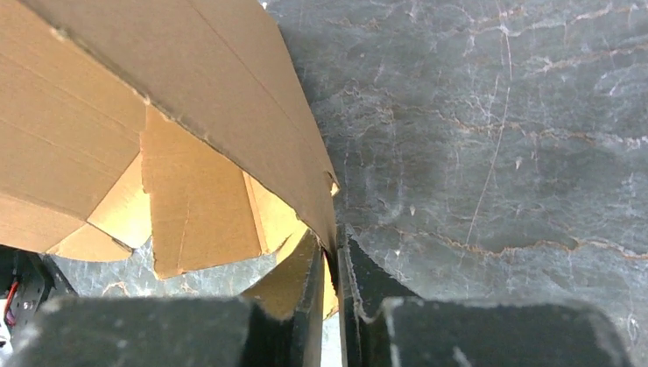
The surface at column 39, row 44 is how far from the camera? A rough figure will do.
20 cm
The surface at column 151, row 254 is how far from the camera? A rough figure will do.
34 cm
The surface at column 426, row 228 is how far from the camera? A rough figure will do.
20 cm
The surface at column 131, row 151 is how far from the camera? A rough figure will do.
27 cm
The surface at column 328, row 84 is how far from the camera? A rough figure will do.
26 cm
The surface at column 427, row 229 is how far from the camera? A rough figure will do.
20 cm
